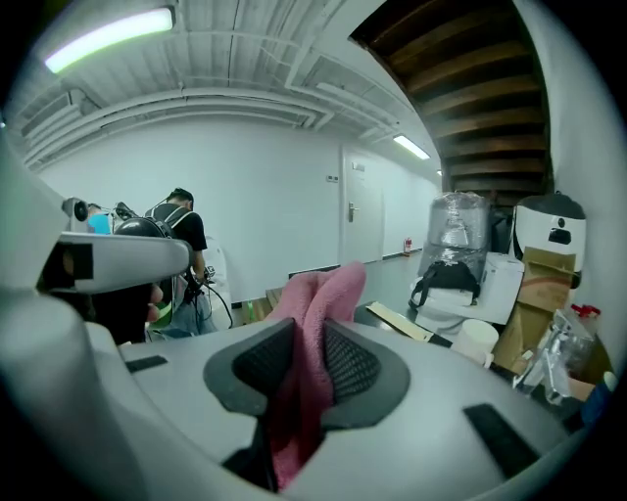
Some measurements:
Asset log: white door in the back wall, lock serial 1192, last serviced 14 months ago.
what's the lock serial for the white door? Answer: 1192
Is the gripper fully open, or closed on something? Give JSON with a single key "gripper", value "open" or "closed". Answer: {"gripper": "closed"}
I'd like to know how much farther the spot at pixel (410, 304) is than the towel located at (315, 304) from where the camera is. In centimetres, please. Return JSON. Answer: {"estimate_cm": 111}
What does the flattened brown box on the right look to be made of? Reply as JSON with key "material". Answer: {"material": "cardboard"}
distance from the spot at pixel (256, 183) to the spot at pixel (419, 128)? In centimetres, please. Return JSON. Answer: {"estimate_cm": 276}
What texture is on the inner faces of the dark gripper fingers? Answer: a fine grid-like texture
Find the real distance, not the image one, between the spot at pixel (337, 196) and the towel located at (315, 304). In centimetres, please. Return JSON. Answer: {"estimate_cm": 232}
